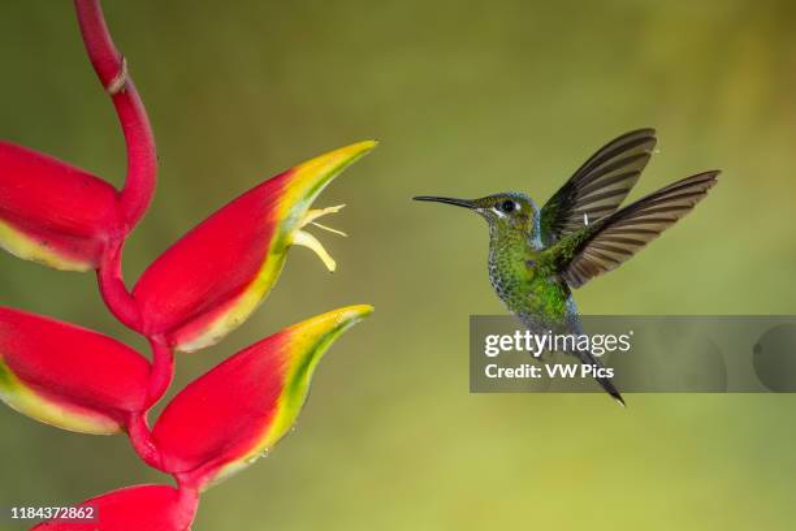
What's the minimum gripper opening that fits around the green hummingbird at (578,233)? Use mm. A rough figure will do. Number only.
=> 98
